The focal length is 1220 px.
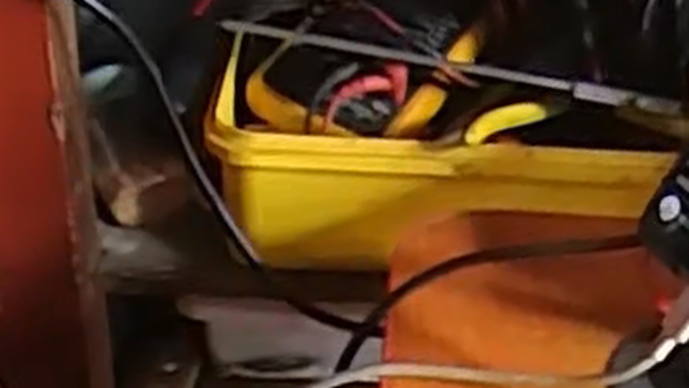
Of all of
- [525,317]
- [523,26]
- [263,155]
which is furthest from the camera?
[523,26]

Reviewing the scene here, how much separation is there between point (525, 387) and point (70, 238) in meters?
0.24

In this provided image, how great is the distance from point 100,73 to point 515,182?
0.727ft

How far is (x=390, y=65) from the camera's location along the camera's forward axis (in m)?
0.59

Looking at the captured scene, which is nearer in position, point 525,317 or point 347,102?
point 525,317

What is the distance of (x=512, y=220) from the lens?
53.9 centimetres

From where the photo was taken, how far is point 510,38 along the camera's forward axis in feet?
2.08

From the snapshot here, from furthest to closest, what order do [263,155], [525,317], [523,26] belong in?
[523,26], [263,155], [525,317]

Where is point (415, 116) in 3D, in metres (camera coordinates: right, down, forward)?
(0.037, -0.040, 0.625)

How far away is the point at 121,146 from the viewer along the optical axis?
613 millimetres

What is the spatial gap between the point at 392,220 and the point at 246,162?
0.07m

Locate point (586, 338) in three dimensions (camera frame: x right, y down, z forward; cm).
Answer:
(9.2, 5.5, 46.0)

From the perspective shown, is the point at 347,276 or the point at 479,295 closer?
the point at 479,295

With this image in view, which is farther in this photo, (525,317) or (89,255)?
(89,255)

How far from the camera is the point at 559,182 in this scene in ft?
1.84

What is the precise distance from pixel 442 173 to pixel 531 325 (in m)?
0.11

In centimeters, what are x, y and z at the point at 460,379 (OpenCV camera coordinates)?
(4.1, 6.6, 43.4)

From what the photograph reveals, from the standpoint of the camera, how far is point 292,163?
560mm

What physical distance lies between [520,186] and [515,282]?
3.31 inches

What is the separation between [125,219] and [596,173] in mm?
234

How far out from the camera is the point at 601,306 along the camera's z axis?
1.552 feet

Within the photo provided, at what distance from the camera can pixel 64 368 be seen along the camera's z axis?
2.001 feet

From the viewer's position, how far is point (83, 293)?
22.87 inches
